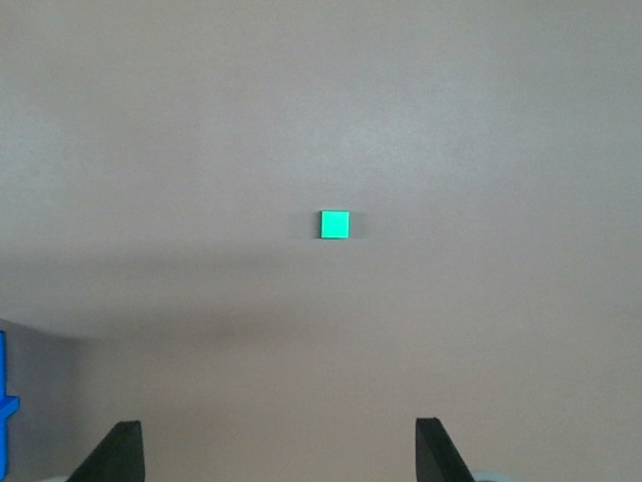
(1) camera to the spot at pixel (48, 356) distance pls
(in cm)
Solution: 65.1 centimetres.
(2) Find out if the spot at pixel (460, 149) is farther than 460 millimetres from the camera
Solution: Yes.
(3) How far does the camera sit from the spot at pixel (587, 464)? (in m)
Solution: 0.699 metres.
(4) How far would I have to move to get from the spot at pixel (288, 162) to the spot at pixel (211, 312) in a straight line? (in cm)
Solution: 23.7 centimetres.
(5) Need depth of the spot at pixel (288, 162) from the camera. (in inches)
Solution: 25.0 inches.
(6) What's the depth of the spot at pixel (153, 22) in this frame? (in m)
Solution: 0.610 metres.
